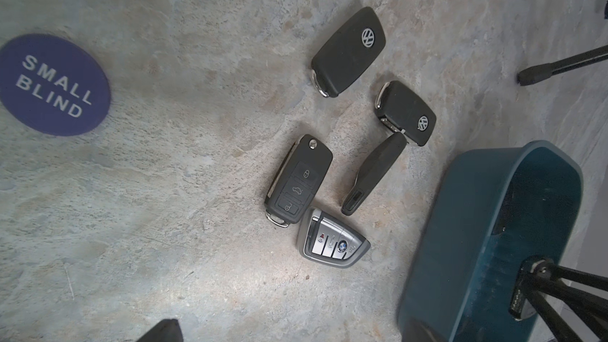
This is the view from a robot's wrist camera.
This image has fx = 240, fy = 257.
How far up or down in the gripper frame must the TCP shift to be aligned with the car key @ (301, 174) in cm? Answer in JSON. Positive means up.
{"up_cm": 1.7}

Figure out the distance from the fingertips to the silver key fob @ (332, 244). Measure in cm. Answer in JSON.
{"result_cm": 11.6}

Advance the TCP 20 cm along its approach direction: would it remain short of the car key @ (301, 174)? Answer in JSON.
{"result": false}

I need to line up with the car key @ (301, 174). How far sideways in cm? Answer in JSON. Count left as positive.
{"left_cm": -0.5}

